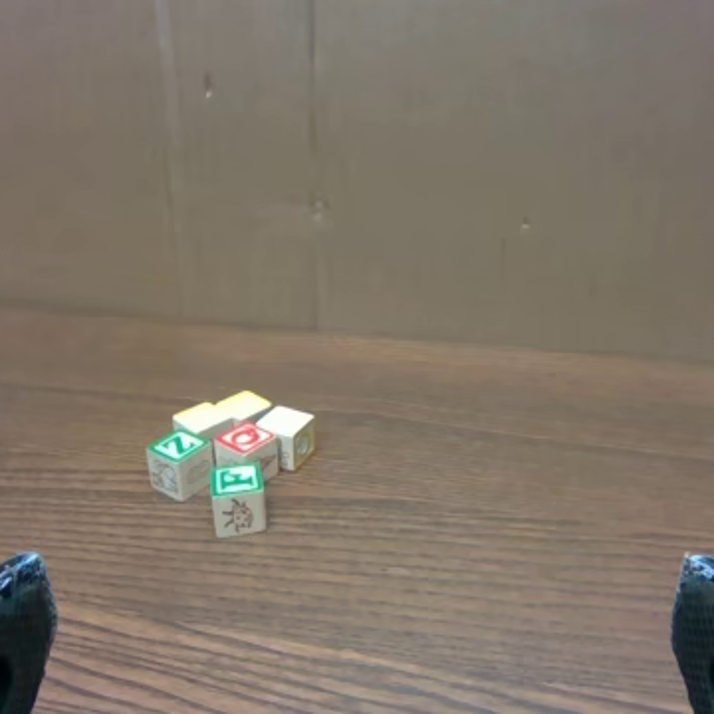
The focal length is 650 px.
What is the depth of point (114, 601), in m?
0.33
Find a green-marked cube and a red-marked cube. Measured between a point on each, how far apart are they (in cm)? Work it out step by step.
Green-marked cube: pixel (181, 455), depth ≈ 40.3 cm
Red-marked cube: pixel (248, 443), depth ≈ 41.8 cm
Gap in the image plane ≈ 4.0 cm
Depth gap = 41.8 − 40.3 = 1.5 cm
Straight-line distance = √(gap in the image plane² + depth gap²) = √(4.0² + 1.5²) = 4.3 cm
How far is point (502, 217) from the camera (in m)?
0.58
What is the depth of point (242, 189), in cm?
61.8
